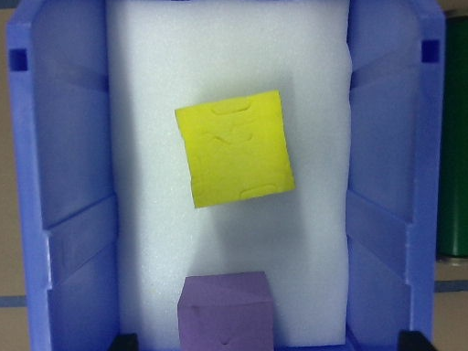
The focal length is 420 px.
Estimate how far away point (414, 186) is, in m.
0.201
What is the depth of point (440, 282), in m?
0.346
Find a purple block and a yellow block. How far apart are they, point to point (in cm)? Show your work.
Purple block: pixel (226, 345), depth: about 25.8 cm
Yellow block: pixel (234, 149), depth: about 24.3 cm
Difference in the image plane: about 11.9 cm
Depth difference = 25.8 - 24.3 = 1.5 cm
Straight-line distance = sqrt(difference in the image plane^2 + depth difference^2) = sqrt(11.9^2 + 1.5^2) = 12.0 cm
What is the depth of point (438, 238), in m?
0.282
